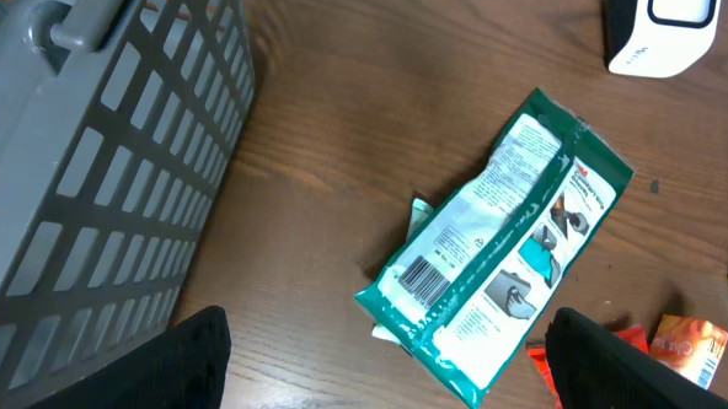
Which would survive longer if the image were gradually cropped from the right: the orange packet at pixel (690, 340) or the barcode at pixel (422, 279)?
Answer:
The barcode.
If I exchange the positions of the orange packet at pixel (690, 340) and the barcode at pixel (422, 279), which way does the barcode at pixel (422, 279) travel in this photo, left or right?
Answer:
Right.
